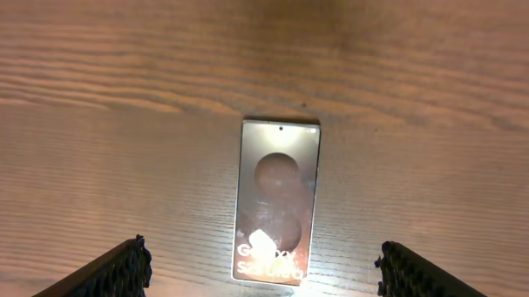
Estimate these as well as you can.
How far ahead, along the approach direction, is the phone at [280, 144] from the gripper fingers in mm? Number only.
182
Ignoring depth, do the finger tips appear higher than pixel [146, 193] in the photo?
no
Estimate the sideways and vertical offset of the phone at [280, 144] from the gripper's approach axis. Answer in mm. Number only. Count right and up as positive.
[11, -38]
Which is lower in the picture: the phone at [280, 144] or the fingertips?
the fingertips
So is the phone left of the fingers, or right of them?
right
